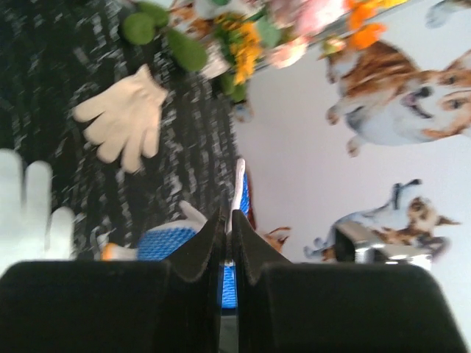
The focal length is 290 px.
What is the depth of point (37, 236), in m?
0.345
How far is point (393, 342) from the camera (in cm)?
2.8
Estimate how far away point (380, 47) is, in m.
0.688
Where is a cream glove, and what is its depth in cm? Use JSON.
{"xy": [126, 126], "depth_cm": 49.1}
